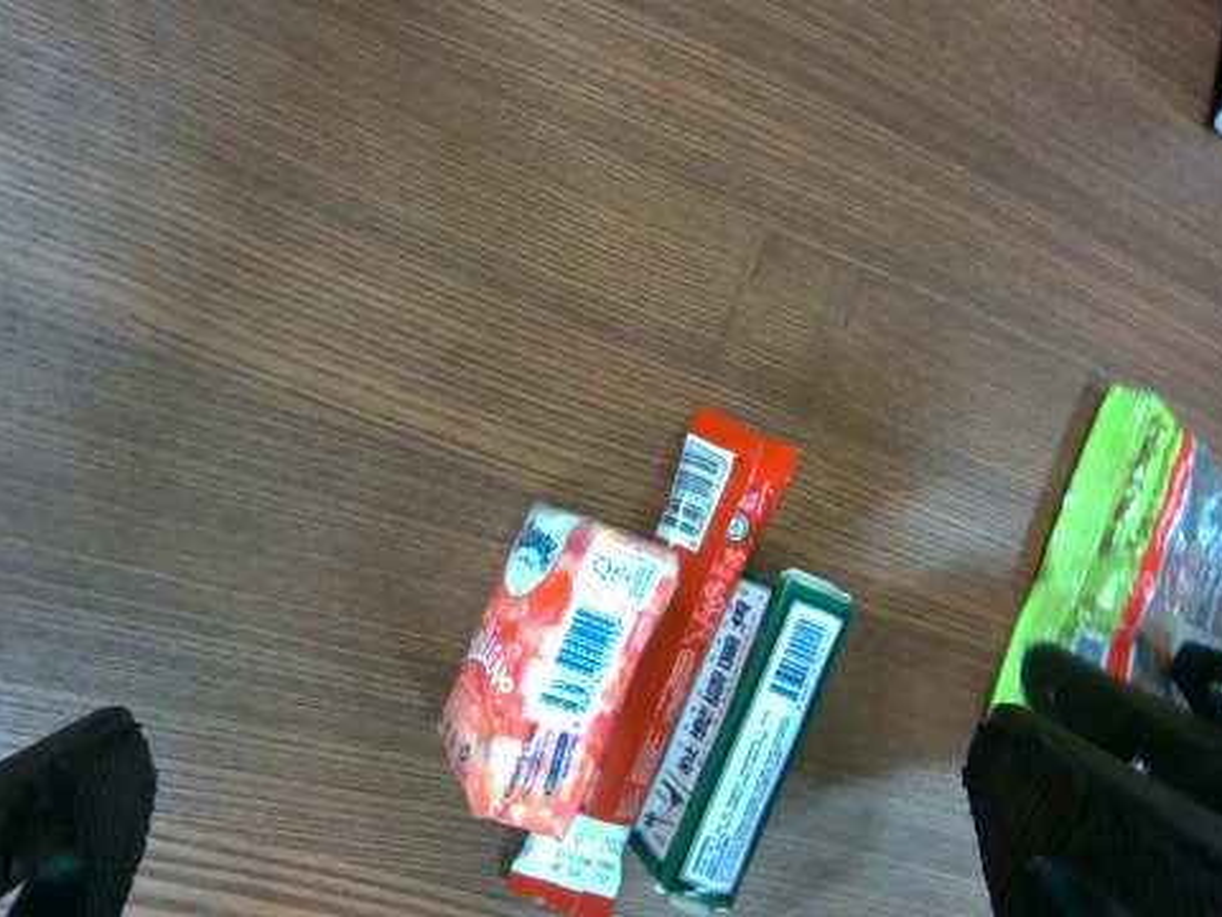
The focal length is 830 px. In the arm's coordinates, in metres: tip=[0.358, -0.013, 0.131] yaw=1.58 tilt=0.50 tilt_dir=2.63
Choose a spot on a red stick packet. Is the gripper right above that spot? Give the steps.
Red stick packet: at (734, 469)
Where the gripper would land: (426, 563)
Error right in the picture ≈ 0.091 m
Error up in the picture ≈ 0.027 m
Picture right, in the arm's axes = (cos(yaw), sin(yaw)) = (cos(1.58), sin(1.58)) = (-0.009, 1.000)
Picture up, in the arm's axes = (-sin(yaw), cos(yaw)) = (-1.000, -0.009)
Move = error right * picture right + error up * picture up = 0.091 * (-0.009, 1.000) + 0.027 * (-1.000, -0.009) = (-0.028, 0.091) m
New position = tip + move = (0.358, -0.013) + (-0.028, 0.091) = (0.330, 0.078) m
Length of the move = sqrt((-0.028)^2 + 0.091^2) = 0.095 m
Lined up (within 0.02 m)? 0.095 >= 0.02, so no
